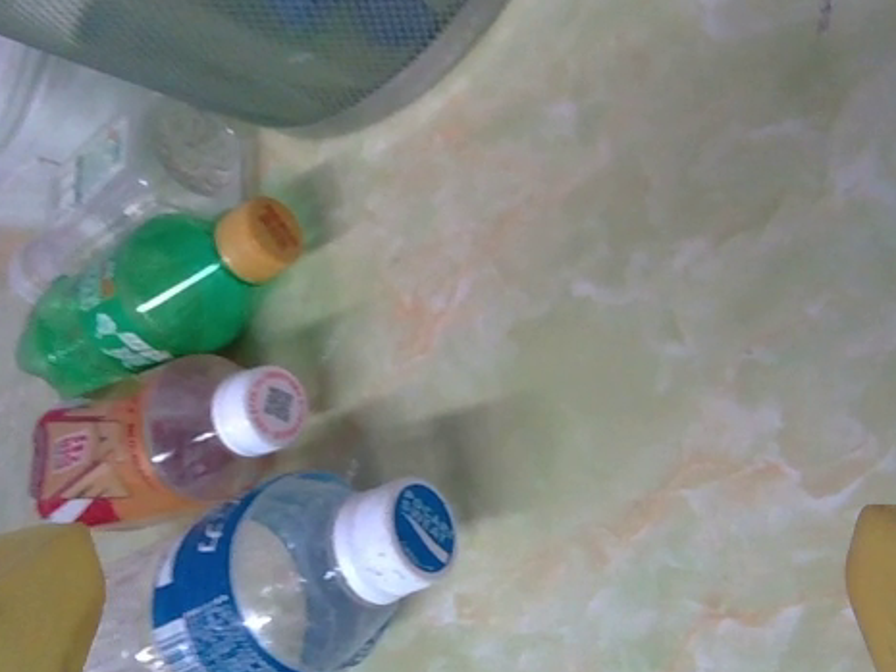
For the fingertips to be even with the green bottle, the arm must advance 0.191 meters.
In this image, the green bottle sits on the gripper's left.
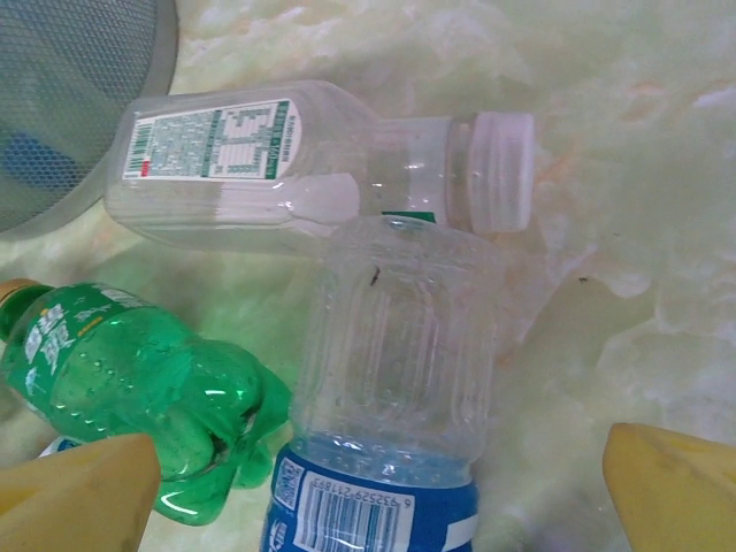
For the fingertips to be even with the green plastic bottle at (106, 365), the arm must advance 0.060 meters.
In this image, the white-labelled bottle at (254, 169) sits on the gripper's left.
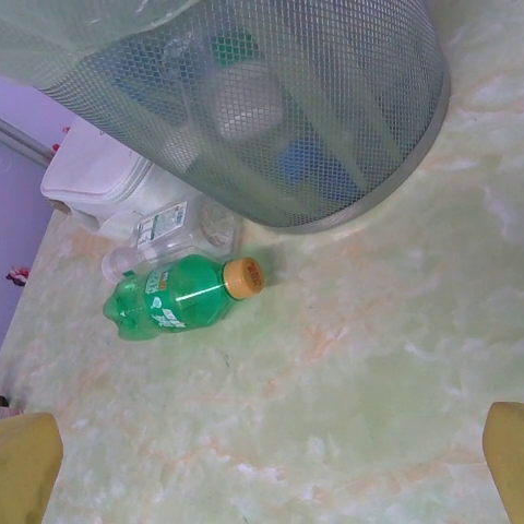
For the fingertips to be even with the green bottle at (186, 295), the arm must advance 0.221 meters.
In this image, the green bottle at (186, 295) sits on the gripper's left.
